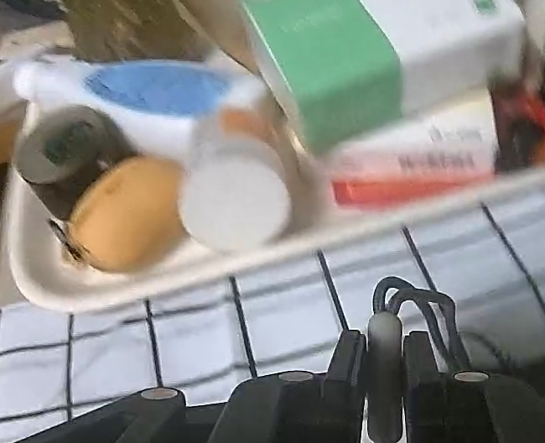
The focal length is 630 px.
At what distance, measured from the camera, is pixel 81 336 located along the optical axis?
1.001 ft

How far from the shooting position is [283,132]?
335mm

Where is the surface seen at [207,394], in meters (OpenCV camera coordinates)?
(-0.031, 0.078, 0.276)

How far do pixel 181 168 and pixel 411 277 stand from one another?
5.22 inches

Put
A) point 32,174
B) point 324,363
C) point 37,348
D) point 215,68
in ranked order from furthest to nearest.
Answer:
point 215,68 > point 32,174 > point 37,348 > point 324,363

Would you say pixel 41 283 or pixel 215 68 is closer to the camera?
pixel 41 283

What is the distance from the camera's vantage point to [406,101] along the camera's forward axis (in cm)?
31.0

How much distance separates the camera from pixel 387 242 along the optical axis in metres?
0.32

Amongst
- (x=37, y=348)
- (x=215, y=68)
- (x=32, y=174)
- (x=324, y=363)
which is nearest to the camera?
(x=324, y=363)

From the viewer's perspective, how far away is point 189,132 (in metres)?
0.34

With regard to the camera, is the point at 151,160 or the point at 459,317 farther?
the point at 151,160

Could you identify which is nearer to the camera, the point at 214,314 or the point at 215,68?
the point at 214,314

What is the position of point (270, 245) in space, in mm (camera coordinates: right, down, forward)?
(-1, 12, 314)

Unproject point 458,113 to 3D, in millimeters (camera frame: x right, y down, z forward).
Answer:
(99, -58, 322)

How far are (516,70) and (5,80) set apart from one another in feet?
1.14

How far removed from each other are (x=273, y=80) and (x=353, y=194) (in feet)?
0.24

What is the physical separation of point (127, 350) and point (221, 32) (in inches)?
7.31

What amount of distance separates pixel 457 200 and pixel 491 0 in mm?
109

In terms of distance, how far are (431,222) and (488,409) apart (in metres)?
0.24

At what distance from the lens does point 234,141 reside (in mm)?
294

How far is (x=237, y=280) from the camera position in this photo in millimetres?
315

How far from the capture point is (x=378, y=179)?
0.34m

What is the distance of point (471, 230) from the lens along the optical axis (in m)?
0.31
